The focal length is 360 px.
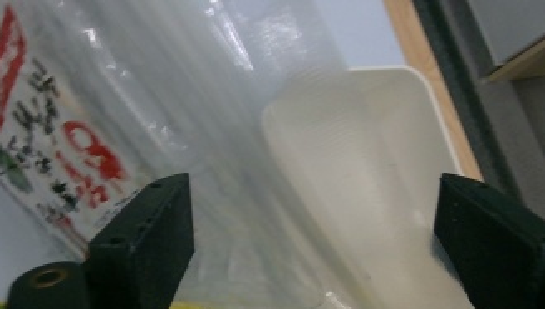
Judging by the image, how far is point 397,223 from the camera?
1.114ft

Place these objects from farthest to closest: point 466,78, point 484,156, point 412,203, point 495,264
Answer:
point 466,78 > point 484,156 > point 412,203 > point 495,264

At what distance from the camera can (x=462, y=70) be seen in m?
1.364

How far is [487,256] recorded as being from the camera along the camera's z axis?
0.074 meters

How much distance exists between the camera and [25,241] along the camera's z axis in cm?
25.9

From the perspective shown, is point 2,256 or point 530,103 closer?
point 2,256

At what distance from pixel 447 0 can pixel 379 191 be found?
55.61 inches

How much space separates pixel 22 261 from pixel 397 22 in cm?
47.8

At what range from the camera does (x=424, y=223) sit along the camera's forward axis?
0.316 m

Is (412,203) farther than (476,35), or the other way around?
(476,35)

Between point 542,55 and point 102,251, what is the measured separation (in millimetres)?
1579

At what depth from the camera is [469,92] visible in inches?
52.57

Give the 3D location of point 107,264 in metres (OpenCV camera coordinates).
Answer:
(-0.030, 0.020, 0.065)

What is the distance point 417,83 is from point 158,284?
0.286 metres

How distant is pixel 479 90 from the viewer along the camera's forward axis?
4.445 ft

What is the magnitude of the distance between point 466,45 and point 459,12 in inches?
5.30

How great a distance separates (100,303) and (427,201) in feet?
0.971

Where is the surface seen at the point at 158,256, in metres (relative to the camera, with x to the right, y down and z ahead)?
(-0.024, 0.022, 0.076)

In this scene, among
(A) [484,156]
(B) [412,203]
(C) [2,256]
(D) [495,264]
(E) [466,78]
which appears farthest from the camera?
(E) [466,78]

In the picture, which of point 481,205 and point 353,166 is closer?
point 481,205

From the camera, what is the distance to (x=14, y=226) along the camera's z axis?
26.0cm

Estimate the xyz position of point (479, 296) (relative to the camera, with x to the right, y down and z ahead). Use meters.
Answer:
(0.047, 0.032, 0.078)

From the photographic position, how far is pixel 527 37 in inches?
47.81
